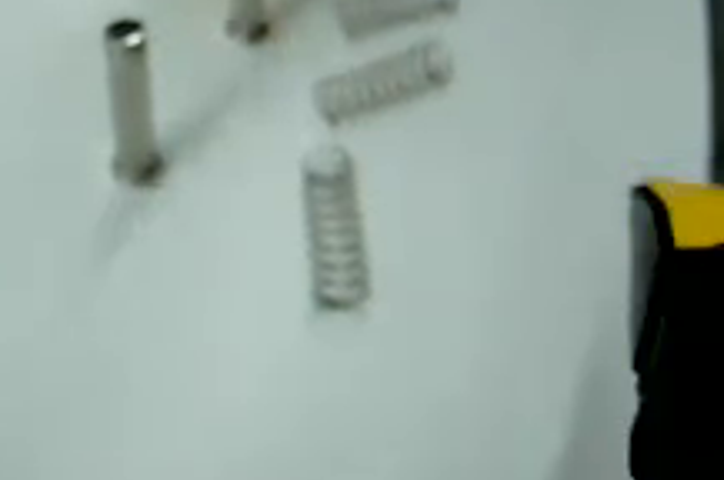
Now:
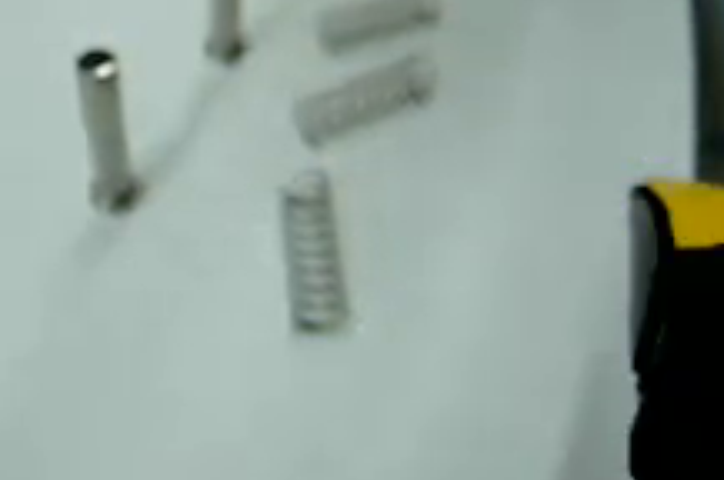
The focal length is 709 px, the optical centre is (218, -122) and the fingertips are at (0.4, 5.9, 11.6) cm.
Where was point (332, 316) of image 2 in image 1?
[354, 294]
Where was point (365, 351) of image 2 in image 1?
[382, 334]
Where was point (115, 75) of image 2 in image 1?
[142, 44]
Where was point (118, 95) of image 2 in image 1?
[145, 65]
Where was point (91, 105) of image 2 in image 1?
[118, 74]
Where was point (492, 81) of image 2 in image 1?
[507, 68]
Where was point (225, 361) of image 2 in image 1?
[241, 343]
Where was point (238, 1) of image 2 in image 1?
out of view
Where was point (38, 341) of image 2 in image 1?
[54, 318]
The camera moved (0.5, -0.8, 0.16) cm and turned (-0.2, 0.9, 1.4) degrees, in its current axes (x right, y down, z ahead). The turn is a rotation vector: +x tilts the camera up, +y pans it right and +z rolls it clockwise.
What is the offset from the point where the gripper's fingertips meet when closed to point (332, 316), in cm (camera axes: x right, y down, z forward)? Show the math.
Same point in image 1: (354, 294)
Lens distortion: too large to triangulate
Depth by eye ≈ 17.0 cm
Right of the camera ≈ 3.2 cm
Down from the camera ≈ 12.4 cm
From the fingertips = (right, down, depth) - fingertips = (3.2, 12.4, 17.0) - (0.4, 5.9, 11.6) = (2.8, 6.5, 5.4) cm
Would closing now pinch that exact spot? no
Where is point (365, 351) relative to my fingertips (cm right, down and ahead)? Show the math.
Same point in image 1: (382, 334)
Lens distortion: too large to triangulate
Depth by eye ≈ 15.8 cm
Right of the camera ≈ 4.0 cm
Down from the camera ≈ 12.8 cm
From the fingertips = (right, down, depth) - fingertips = (4.0, 12.8, 15.8) - (0.4, 5.9, 11.6) = (3.6, 6.9, 4.2) cm
Would closing now pinch that exact spot? no
